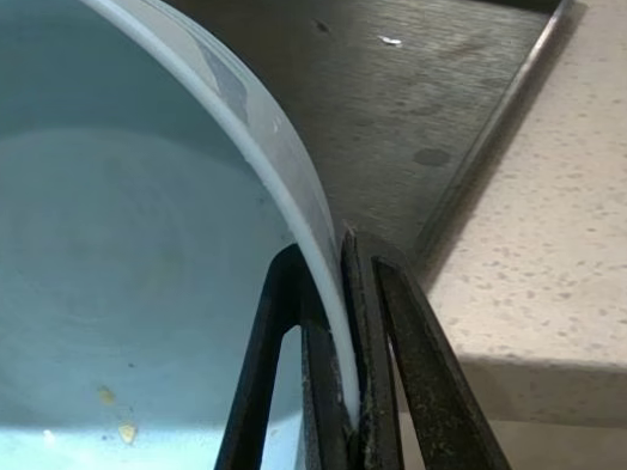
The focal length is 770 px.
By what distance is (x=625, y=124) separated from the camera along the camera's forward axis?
0.34 metres

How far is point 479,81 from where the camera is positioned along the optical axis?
36.0cm

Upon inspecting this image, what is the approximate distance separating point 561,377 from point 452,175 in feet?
0.31

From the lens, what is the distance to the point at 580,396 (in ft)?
0.85

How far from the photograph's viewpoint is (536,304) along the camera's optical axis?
0.868ft

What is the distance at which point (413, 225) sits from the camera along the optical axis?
292mm

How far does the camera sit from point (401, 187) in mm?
308

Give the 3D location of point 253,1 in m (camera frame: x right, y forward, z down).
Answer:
(-0.033, 0.420, -0.124)

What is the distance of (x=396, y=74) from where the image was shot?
0.37m

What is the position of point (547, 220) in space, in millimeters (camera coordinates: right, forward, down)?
(87, 294, -5)

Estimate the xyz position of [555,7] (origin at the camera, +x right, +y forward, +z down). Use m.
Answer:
(0.123, 0.407, -0.115)

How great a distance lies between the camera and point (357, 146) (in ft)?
1.07

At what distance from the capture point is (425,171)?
31.5 centimetres
